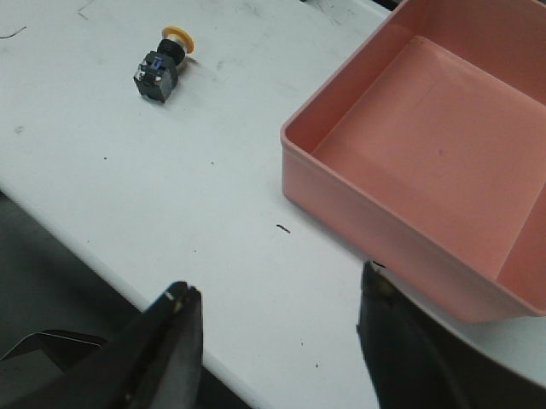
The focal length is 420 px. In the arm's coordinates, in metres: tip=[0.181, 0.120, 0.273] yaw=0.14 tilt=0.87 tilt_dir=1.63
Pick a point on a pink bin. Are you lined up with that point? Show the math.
Pink bin: at (415, 152)
Spot straight below the gripper: (249, 389)
Gap right in the image ≈ 0.177 m
Gap up in the image ≈ 0.232 m
Image right, in the arm's axes = (cos(yaw), sin(yaw)) = (cos(0.14), sin(0.14)) = (0.990, 0.140)
Image up, in the arm's axes = (-sin(yaw), cos(yaw)) = (-0.140, 0.990)
Move = gap right * image right + gap up * image up = 0.177 * (0.990, 0.140) + 0.232 * (-0.140, 0.990) = (0.143, 0.254) m
Goal = tip + move = (0.181, 0.120) + (0.143, 0.254) = (0.324, 0.374) m
Distance to move = sqrt(0.143^2 + 0.254^2) = 0.291 m
Lined up (within 0.02 m)? 0.291 >= 0.02, so no
